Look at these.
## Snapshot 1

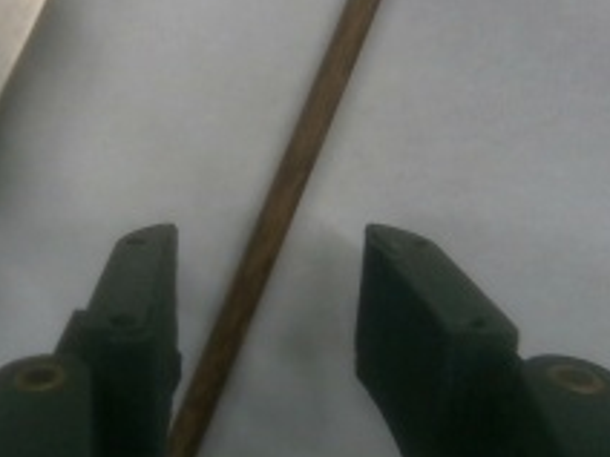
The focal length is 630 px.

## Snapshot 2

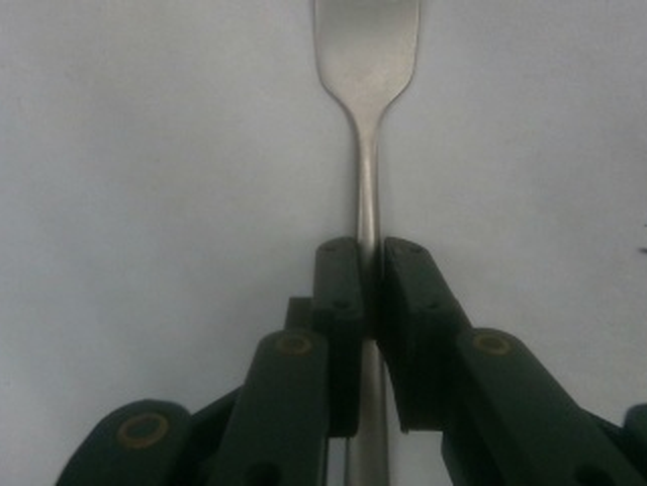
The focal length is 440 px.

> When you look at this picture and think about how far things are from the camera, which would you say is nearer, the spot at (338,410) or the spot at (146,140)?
spot at (338,410)
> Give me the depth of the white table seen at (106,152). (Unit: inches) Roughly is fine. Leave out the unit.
4
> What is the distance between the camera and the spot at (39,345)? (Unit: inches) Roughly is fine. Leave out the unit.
4
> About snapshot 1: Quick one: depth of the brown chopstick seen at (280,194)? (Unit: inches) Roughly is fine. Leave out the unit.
5
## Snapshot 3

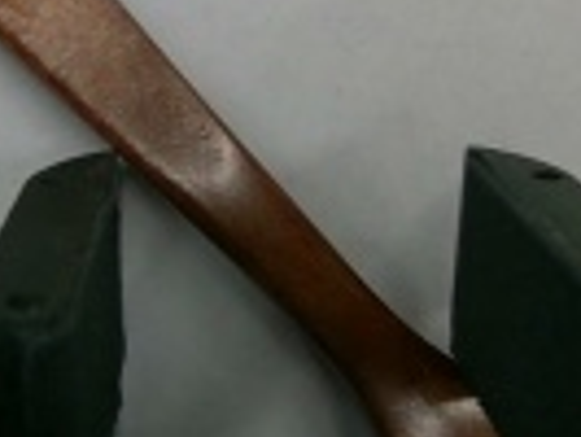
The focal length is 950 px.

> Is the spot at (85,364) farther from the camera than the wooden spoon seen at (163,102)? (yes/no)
No.
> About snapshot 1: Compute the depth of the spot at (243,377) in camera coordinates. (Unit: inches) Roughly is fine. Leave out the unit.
5
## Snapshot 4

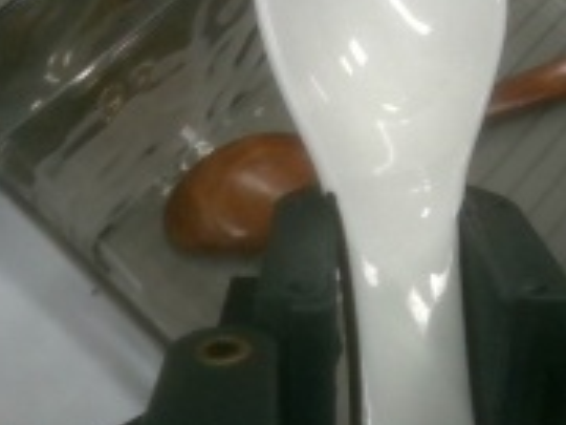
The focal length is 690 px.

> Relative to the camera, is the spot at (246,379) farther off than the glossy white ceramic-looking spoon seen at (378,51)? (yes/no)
No.
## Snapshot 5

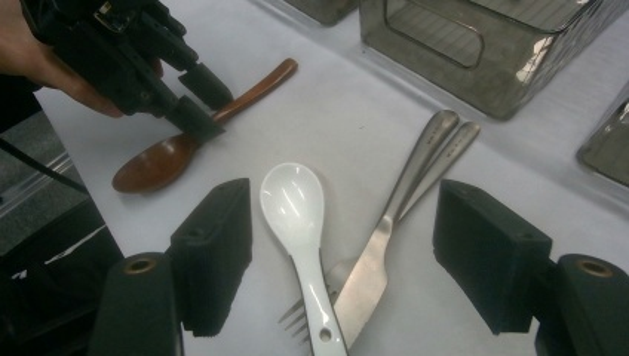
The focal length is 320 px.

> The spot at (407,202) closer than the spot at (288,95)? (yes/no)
Yes.
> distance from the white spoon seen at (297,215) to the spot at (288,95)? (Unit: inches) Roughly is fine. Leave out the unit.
5
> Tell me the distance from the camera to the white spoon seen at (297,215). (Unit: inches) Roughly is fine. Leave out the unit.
8
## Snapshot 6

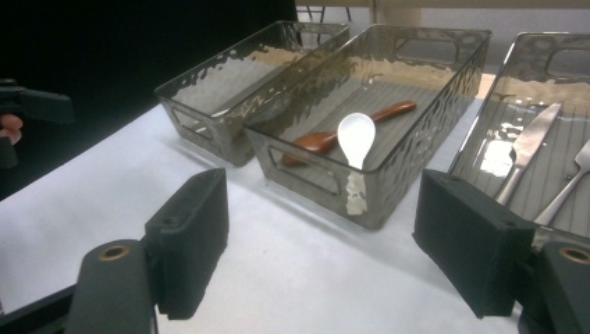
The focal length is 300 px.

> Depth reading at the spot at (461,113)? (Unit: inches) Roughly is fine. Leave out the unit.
14
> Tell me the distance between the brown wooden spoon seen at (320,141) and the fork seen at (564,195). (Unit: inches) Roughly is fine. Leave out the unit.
9
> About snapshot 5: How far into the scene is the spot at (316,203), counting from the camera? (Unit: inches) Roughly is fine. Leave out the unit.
8
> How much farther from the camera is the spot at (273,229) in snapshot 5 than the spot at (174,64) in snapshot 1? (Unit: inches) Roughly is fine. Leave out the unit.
4
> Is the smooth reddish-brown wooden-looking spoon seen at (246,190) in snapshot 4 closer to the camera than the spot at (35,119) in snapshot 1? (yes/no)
No.
